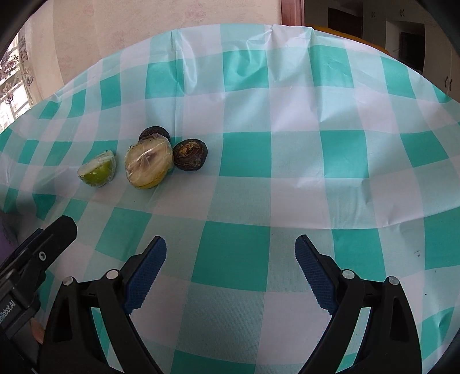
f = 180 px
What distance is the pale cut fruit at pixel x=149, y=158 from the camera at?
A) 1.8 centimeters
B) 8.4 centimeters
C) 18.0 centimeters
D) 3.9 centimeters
C
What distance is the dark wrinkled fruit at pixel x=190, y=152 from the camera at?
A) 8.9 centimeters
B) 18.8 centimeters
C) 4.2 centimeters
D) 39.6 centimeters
B
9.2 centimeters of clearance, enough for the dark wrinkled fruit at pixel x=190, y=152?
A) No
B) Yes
B
